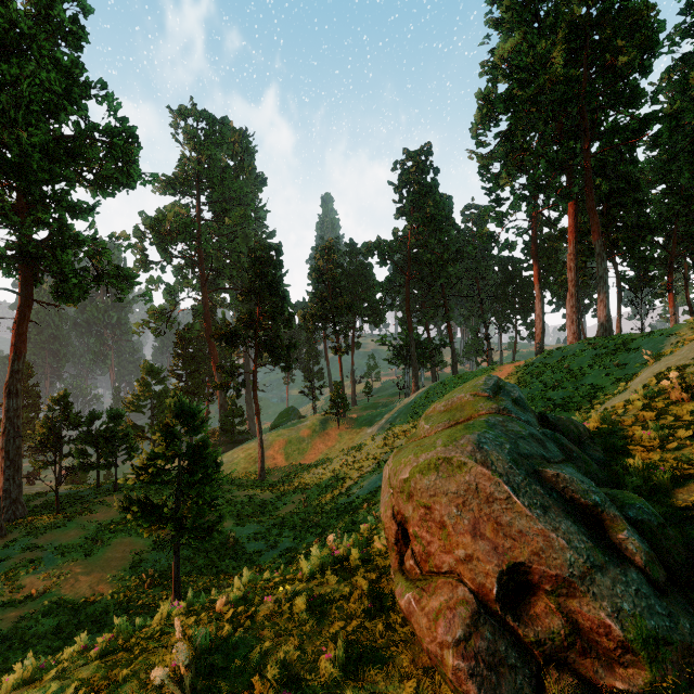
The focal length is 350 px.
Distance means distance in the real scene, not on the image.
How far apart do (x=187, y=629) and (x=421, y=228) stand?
49748 millimetres

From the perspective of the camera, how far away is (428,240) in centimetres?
4794

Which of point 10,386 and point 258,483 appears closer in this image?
point 10,386

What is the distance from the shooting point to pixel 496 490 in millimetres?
3682

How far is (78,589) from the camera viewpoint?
15.4 meters

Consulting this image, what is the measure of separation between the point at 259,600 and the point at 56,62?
2798cm

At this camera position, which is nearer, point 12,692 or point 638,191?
point 12,692

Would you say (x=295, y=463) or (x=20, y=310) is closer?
(x=20, y=310)

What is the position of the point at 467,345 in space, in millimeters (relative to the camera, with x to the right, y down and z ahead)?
(25153, -338, 72188)

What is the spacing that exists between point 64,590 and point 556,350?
3481 centimetres

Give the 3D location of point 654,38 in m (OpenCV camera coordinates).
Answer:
(20.89, -20.96, 23.58)

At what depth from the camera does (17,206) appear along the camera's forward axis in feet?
75.2

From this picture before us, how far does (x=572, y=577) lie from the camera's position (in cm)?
311

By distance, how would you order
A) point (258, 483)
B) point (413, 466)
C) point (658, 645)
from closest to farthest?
point (658, 645) → point (413, 466) → point (258, 483)

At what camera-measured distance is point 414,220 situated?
47938 mm

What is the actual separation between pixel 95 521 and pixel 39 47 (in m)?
29.2

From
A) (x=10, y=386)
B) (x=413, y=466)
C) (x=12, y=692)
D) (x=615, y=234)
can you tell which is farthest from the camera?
(x=615, y=234)

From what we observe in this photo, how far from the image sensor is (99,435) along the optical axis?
2639cm

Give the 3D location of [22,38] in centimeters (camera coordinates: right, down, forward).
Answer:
(-1865, -1771, 1992)

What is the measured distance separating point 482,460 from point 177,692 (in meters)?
4.27

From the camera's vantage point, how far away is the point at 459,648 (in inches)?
125

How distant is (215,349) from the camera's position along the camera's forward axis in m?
57.4

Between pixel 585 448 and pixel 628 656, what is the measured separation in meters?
4.42
